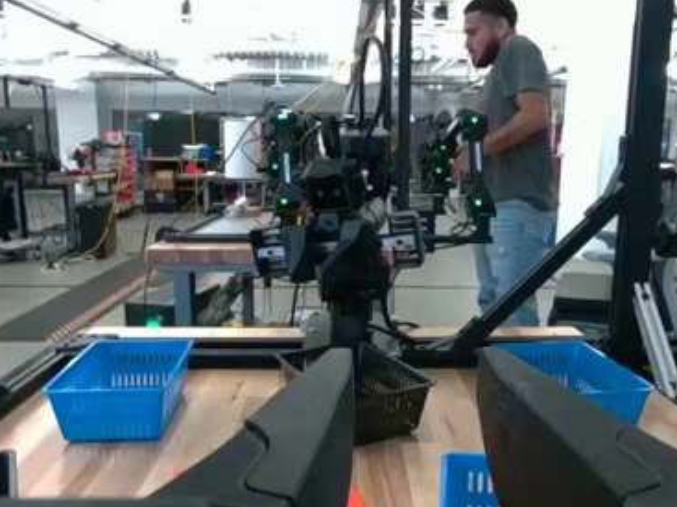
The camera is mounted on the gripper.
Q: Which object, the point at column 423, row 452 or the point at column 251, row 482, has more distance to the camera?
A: The point at column 423, row 452
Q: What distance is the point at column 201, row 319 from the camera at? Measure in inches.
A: About 78.2 inches
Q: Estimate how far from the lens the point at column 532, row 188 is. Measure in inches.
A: About 73.4 inches
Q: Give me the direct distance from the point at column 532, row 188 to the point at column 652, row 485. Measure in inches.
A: About 75.3 inches
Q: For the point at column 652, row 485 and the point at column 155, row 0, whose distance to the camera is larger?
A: The point at column 155, row 0
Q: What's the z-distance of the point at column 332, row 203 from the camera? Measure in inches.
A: About 25.4 inches
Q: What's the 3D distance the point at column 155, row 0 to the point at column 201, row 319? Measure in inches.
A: About 130.4 inches
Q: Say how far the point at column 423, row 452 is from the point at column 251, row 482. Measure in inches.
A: About 19.8 inches
